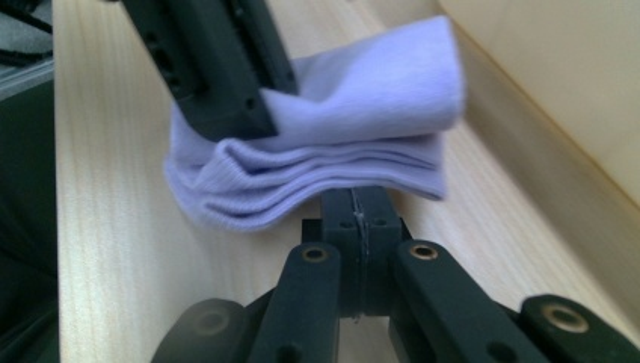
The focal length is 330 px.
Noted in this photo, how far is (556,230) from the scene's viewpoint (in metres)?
0.105

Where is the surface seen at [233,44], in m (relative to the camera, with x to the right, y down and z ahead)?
(-0.020, -0.032, 0.076)

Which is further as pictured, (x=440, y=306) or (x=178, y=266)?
(x=178, y=266)

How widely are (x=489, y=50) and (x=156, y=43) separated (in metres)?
0.122

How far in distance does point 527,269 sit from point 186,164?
0.110 meters

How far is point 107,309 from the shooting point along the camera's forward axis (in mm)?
107

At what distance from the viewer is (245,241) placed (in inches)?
4.48

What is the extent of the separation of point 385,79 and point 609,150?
0.259 feet

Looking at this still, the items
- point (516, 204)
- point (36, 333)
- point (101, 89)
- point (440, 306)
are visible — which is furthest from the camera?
point (36, 333)

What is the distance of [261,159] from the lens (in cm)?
9.0

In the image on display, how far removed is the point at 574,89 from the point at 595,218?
4.2 cm

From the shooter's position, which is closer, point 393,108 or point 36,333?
point 393,108

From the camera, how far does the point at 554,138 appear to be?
11.9 centimetres

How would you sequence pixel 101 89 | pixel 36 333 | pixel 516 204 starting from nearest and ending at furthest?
1. pixel 516 204
2. pixel 101 89
3. pixel 36 333

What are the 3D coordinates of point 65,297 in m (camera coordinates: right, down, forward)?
(-0.085, 0.039, 0.109)

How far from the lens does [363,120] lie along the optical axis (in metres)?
0.084

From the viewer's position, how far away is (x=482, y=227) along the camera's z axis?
0.108 metres

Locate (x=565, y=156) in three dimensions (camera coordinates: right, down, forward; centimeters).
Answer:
(8.7, -0.9, 11.6)

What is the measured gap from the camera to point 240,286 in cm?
10.7

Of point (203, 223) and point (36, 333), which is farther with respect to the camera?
point (36, 333)

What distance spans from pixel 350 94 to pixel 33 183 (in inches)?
9.76

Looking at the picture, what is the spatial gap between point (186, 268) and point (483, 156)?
11.2 cm

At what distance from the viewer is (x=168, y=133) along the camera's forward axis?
137 millimetres
